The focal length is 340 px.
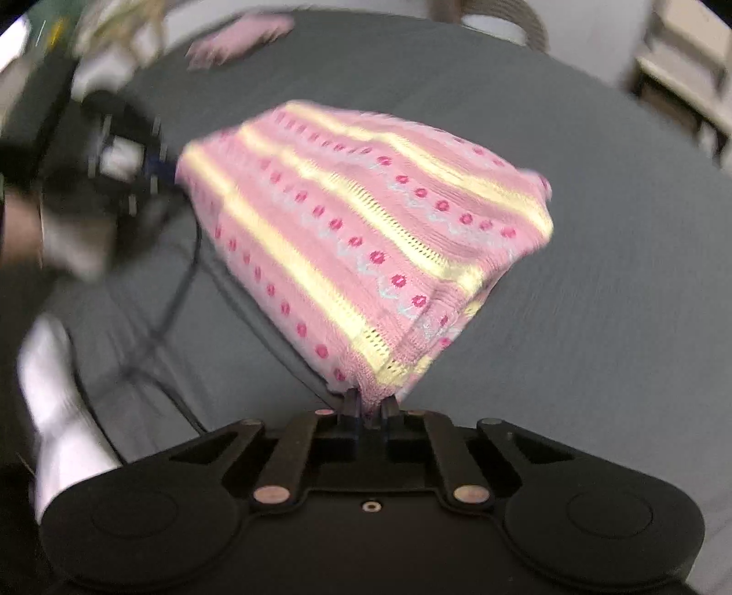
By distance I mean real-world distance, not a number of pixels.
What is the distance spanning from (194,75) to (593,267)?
0.720 meters

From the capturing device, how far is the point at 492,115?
1.065 feet

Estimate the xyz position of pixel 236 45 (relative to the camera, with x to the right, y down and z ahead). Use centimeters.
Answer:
(-24.8, -48.7, 43.0)

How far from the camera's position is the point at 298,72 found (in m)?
0.411

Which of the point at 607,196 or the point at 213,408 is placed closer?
the point at 213,408

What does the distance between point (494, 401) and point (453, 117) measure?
0.302 m

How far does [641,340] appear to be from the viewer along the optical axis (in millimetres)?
220

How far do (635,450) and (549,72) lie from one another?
1.712 ft

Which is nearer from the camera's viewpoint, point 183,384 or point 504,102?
point 183,384

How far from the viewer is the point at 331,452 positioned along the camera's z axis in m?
0.089

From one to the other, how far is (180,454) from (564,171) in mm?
369

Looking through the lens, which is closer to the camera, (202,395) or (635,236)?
(202,395)

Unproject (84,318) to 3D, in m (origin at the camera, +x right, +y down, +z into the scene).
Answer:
(-0.284, 0.002, 0.244)

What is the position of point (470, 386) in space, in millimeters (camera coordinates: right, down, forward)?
(63, 45, 214)

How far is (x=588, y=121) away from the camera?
321mm

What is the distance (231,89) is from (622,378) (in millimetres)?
615

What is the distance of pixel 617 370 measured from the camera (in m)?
0.212

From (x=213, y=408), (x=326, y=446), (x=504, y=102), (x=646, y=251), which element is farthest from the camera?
(x=504, y=102)

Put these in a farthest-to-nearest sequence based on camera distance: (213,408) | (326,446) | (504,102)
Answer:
(504,102) → (213,408) → (326,446)

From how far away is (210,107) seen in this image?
0.396 metres

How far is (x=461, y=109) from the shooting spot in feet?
1.095

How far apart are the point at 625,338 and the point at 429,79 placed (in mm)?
387

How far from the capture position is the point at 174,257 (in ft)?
0.874
